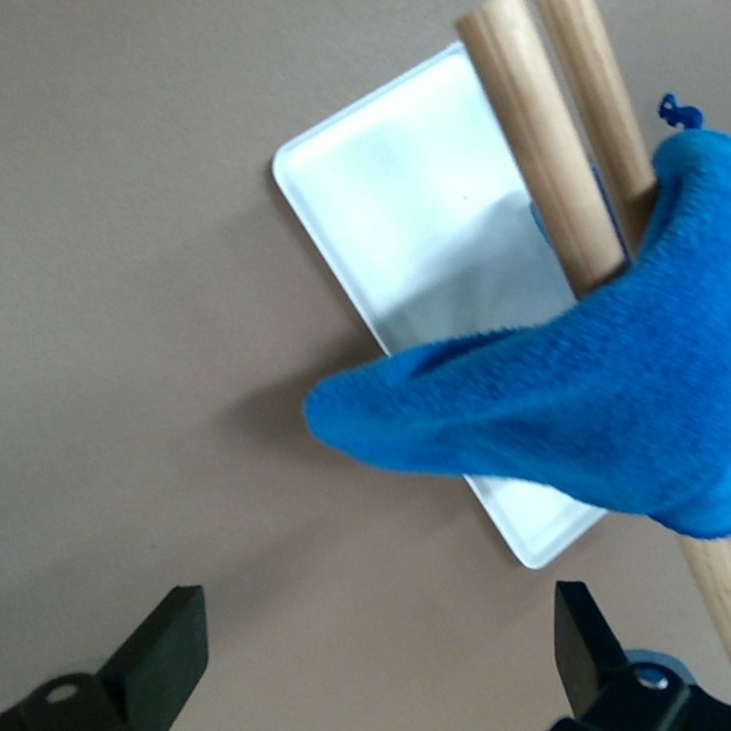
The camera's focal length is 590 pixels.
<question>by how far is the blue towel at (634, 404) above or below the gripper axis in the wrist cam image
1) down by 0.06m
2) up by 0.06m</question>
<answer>2</answer>
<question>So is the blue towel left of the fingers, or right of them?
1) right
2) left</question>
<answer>1</answer>
